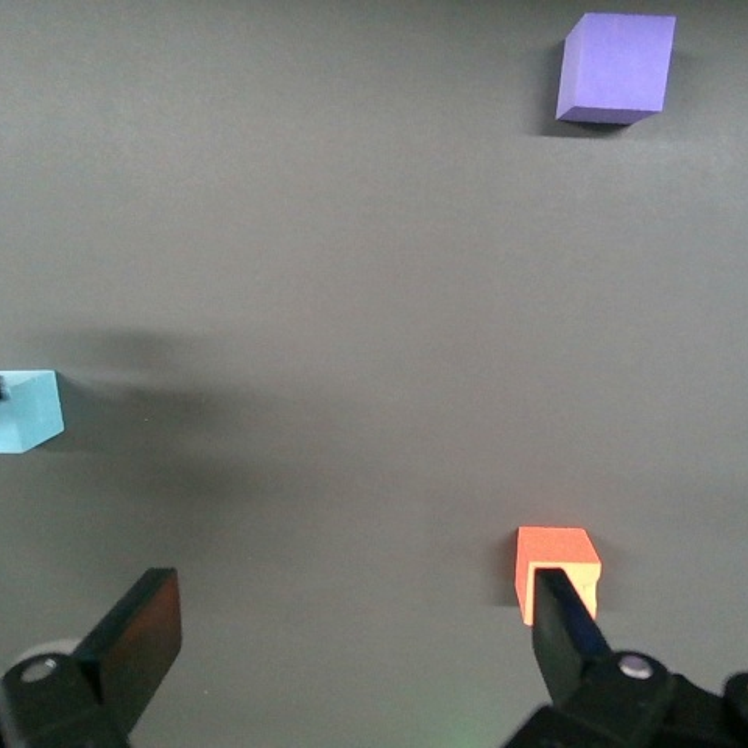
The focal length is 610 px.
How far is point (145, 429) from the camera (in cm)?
56.3
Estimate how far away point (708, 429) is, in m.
0.532
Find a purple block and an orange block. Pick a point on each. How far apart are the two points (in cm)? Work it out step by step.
Purple block: pixel (617, 53), depth: about 41.4 cm
Orange block: pixel (564, 549), depth: about 53.4 cm
Difference in the image plane: about 37.7 cm
Depth difference = 53.4 - 41.4 = 12.0 cm
Straight-line distance = sqrt(difference in the image plane^2 + depth difference^2) = sqrt(37.7^2 + 12.0^2) = 39.6 cm
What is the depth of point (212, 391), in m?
0.550
